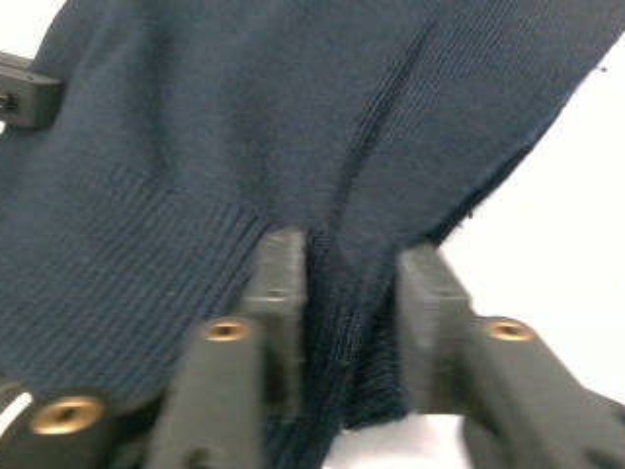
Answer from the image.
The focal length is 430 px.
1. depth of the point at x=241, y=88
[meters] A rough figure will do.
About 0.16 meters from the camera.
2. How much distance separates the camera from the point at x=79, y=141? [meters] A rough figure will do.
Its depth is about 0.17 meters.
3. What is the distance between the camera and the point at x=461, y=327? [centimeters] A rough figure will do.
Approximately 7 centimeters.
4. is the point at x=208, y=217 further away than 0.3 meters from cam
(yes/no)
No.
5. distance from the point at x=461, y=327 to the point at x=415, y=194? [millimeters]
roughly 41 millimeters
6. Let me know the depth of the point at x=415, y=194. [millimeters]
I'd say 105 millimeters.
